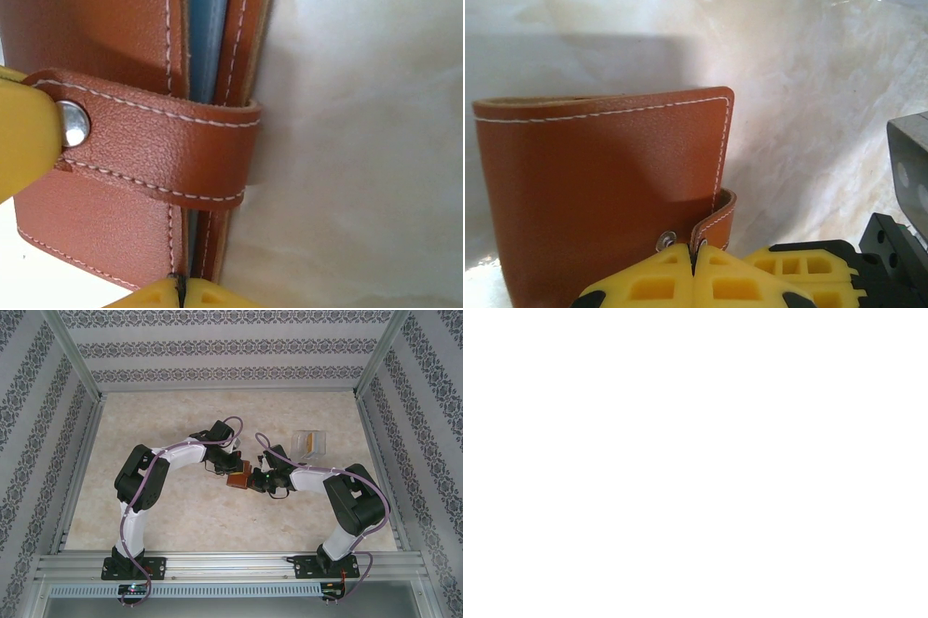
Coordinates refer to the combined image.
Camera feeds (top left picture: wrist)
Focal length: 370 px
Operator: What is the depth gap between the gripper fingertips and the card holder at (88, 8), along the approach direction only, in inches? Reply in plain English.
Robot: Along the gripper's pointing direction, the card holder at (88, 8) lies ahead of the fingertips by 0.7 in.
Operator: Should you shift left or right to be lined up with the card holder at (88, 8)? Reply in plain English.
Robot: Compared with the jaws, the card holder at (88, 8) is off to the left.
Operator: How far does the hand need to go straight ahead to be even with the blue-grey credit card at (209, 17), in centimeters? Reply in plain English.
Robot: Counting only the direction the gripper points, the blue-grey credit card at (209, 17) is ahead of the jaw tips by 0.9 cm.
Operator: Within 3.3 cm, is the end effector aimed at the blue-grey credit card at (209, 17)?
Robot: No
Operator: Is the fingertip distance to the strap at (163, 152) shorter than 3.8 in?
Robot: Yes
